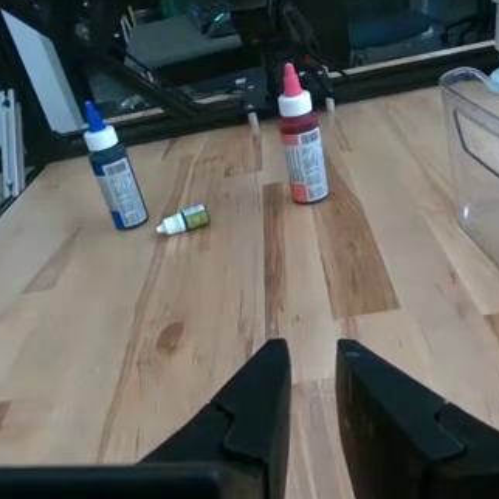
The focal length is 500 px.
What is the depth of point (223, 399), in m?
0.076
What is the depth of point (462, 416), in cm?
6.9
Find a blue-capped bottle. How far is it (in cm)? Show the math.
Pixel: (107, 152)
Edge pixels: (87, 102), (134, 227)
Apparent span = √((134 - 87)² + (227 - 102)²) = 134 px
Physical span ≈ 12.1 cm
Depth = focal length · physical span / apparent span = 500 · 12.1 / 134 = 45.1 cm
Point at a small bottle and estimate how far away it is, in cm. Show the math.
Pixel: (189, 219)
Edge pixels: (156, 230), (206, 213)
Apparent span = √((206 - 156)² + (230 - 213)²) = 53 px
Physical span ≈ 4.8 cm
Depth = focal length · physical span / apparent span = 500 · 4.8 / 53 = 45.3 cm
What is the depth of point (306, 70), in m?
0.659
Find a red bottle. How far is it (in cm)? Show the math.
Pixel: (299, 118)
Edge pixels: (288, 63), (311, 202)
Apparent span = √((311 - 288)² + (202 - 63)²) = 141 px
Physical span ≈ 12.1 cm
Depth = focal length · physical span / apparent span = 500 · 12.1 / 141 = 42.9 cm
